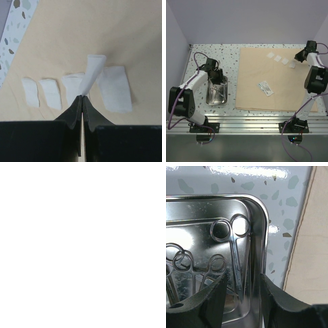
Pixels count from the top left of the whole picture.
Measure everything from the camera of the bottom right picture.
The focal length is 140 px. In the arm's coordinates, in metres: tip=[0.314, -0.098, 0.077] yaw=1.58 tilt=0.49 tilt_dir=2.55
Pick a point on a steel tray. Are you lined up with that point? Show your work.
Steel tray: at (266, 233)
Where the gripper would land: (233, 251)
Offset right in the image ≈ 0.031 m
Offset up in the image ≈ 0.038 m
Image right, in the arm's axes = (cos(yaw), sin(yaw)) = (cos(1.58), sin(1.58)) = (-0.009, 1.000)
Image up, in the arm's axes = (-sin(yaw), cos(yaw)) = (-1.000, -0.009)
Move = offset right · image right + offset up · image up = 0.031 · (-0.009, 1.000) + 0.038 · (-1.000, -0.009) = (-0.038, 0.031) m
New position = tip + move = (0.314, -0.098) + (-0.038, 0.031) = (0.276, -0.067) m
Length of the move = √((-0.038)² + 0.031²) = 0.049 m
Lined up (within 0.02 m)? 0.049 ≥ 0.02, so no
